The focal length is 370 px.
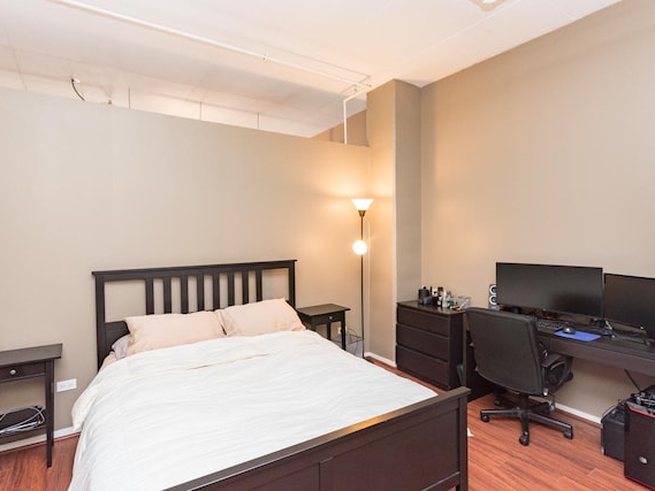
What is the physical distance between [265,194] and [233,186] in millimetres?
337

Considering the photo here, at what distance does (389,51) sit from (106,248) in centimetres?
302

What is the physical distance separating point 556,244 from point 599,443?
151cm

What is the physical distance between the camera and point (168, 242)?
3.22 metres

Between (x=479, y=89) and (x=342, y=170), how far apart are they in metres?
1.62

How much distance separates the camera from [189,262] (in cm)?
331

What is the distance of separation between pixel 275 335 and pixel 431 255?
2118mm

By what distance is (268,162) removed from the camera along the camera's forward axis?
372 cm

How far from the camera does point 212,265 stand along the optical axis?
3390 mm

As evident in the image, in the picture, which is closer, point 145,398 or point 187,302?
point 145,398

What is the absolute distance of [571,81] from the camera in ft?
9.84

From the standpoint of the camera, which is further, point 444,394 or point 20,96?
point 20,96

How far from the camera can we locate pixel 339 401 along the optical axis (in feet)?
6.46

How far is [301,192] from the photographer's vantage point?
13.0 ft

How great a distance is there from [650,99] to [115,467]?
3.83 m

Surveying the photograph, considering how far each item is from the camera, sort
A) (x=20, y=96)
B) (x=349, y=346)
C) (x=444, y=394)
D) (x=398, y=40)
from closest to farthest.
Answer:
(x=444, y=394)
(x=20, y=96)
(x=398, y=40)
(x=349, y=346)

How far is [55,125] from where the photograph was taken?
2.76 metres

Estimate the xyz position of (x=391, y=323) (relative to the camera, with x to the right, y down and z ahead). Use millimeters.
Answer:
(734, 891, 4194)

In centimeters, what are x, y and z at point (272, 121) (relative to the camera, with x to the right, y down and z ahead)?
(-78, -176, 523)

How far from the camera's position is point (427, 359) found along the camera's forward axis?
375cm

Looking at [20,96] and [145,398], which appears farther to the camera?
[20,96]

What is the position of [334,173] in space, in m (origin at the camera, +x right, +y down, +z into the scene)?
(0.08, -0.82, 4.18)

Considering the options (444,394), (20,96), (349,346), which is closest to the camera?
(444,394)
